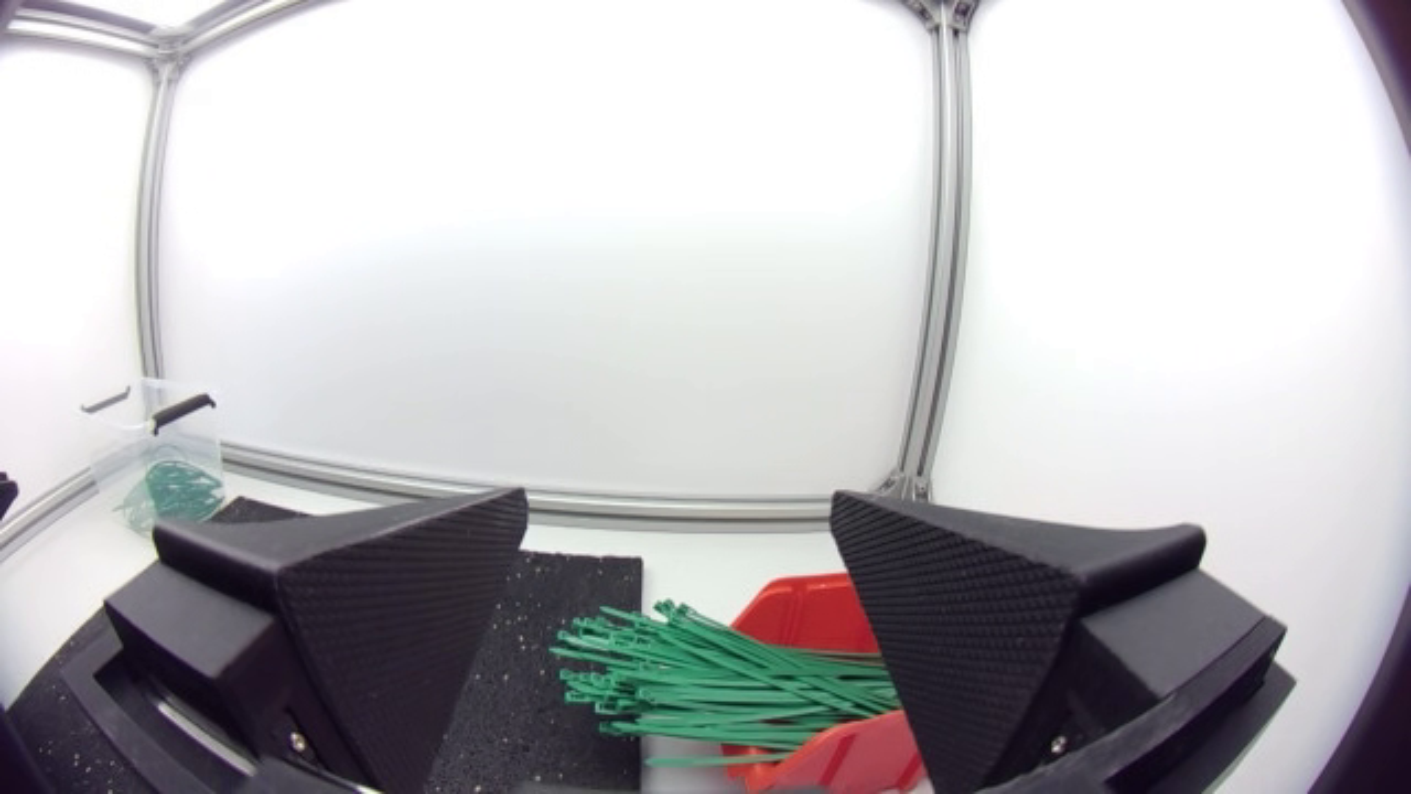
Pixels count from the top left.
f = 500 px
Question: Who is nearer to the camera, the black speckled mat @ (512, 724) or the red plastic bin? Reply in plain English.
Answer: Closer: the red plastic bin

